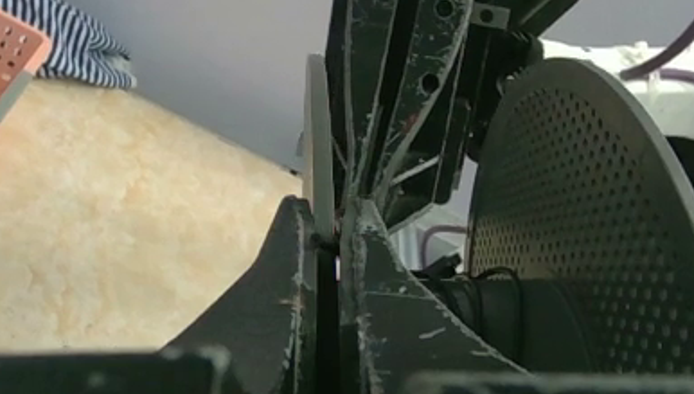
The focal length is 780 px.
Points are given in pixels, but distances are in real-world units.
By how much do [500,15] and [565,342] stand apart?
0.202 metres

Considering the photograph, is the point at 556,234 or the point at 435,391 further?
the point at 556,234

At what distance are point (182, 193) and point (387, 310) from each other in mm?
737

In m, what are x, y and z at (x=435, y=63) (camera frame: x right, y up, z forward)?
(0.038, 0.057, 0.327)

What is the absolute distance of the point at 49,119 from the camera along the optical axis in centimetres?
77.0

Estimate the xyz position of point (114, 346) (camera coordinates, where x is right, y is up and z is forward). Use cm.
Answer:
(-18.9, -12.0, 64.3)

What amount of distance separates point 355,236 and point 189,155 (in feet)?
2.495

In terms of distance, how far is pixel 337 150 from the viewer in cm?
33.3

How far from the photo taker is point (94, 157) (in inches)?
30.37

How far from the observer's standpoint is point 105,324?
0.650m

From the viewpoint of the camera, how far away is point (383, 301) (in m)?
0.093

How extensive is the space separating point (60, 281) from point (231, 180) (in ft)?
0.844

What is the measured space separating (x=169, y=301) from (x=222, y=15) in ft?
1.159

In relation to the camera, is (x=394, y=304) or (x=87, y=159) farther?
(x=87, y=159)

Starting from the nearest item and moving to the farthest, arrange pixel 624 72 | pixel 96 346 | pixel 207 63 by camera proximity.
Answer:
pixel 624 72, pixel 96 346, pixel 207 63

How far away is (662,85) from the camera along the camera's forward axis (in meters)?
0.529

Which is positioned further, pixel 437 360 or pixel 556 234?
pixel 556 234

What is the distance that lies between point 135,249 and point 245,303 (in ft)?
2.153

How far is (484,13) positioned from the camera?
34.6 centimetres

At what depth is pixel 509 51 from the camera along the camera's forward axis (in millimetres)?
432

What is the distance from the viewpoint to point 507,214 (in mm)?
222

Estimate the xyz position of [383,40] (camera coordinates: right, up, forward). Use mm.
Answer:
(16, 67, 330)

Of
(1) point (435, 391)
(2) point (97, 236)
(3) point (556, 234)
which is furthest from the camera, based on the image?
(2) point (97, 236)
